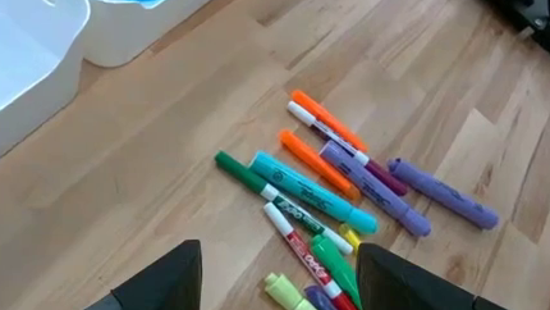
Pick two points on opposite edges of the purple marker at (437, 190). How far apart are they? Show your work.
Real span: about 12.3 cm
Endpoints: (388, 163), (497, 224)
Span in the image = sqrt((497 - 388)^2 + (224 - 163)^2) = 125 px
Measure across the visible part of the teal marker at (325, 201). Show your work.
Real span: about 11.9 cm
Endpoints: (253, 159), (375, 230)
Span in the image = sqrt((375 - 253)^2 + (230 - 159)^2) = 141 px
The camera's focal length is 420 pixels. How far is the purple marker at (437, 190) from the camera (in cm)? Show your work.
Distance = focal length * real span / span in the image = 420 * 12.3 / 125 = 41.3 cm
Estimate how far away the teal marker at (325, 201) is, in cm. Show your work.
Distance = focal length * real span / span in the image = 420 * 11.9 / 141 = 35.4 cm
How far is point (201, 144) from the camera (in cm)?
34.6
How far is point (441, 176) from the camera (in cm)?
41.9
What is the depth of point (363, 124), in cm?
41.1
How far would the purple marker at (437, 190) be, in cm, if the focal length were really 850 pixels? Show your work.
Distance = focal length * real span / span in the image = 850 * 12.3 / 125 = 83.6 cm
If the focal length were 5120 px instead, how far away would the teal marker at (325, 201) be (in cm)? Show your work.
Distance = focal length * real span / span in the image = 5120 * 11.9 / 141 = 432.1 cm
